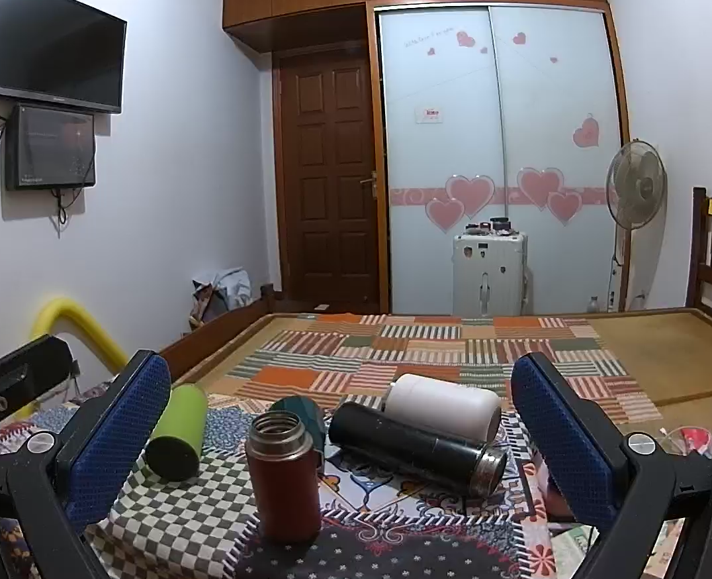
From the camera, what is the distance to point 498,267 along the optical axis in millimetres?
1927

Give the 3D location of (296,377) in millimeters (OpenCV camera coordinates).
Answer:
(-165, 252, 1135)

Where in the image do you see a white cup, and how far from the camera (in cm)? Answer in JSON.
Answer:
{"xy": [442, 404], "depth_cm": 46.5}

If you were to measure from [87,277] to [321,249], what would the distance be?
194.7 cm

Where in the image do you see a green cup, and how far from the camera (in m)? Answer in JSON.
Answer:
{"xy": [177, 432], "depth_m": 0.424}

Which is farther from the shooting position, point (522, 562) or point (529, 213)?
point (529, 213)

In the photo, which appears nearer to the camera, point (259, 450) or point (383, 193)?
point (259, 450)

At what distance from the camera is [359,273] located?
3111 millimetres

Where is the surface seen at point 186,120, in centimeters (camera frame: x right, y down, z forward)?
(-95.2, -92.7, 201.3)

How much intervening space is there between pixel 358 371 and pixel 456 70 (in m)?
1.853

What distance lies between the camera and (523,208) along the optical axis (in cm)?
220.0

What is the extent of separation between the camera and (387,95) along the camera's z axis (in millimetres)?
2221

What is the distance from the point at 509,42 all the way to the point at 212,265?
2.252 meters

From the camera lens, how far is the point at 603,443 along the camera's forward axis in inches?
3.00

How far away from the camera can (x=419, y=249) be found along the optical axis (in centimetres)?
239.8

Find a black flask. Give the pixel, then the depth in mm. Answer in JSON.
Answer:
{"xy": [417, 446], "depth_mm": 413}

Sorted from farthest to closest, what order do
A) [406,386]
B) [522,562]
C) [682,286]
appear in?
[682,286] > [406,386] > [522,562]

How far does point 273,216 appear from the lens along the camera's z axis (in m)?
3.157

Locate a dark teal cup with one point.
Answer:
(299, 411)

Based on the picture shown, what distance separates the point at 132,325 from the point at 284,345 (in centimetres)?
83.6

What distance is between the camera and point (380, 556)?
1.033 ft
